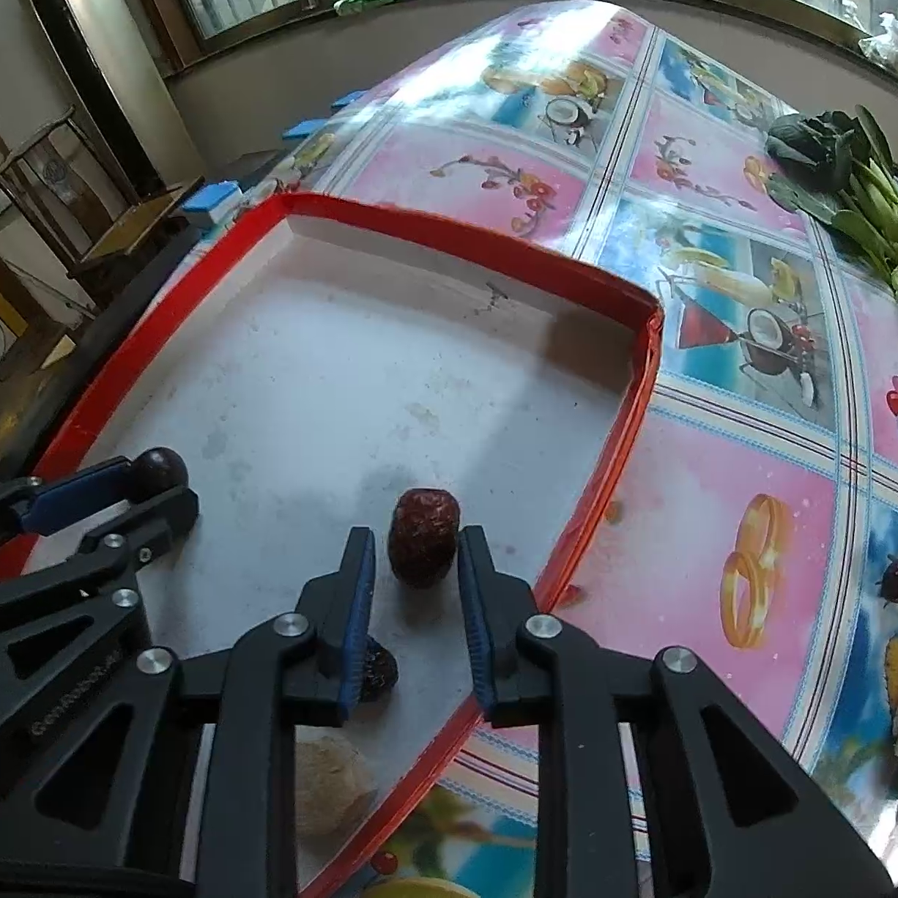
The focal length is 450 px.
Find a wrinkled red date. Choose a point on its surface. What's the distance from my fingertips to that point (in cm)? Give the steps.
Where the fingertips would meet: pixel (416, 553), depth ≈ 12.9 cm
Wrinkled red date: pixel (424, 526), depth ≈ 12.2 cm
Forward = object depth − fingertip depth = 12.2 − 12.9 = -0.7 cm
Right of the fingertips ≈ 0.2 cm
Down from the fingertips ≈ -1.0 cm
Distance = √(forward² + right² + down²) = √((-0.7)² + 0.2² + (-1.0)²) = 1.2 cm
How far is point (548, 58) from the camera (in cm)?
25.3
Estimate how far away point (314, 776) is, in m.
0.091
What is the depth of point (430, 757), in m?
0.092
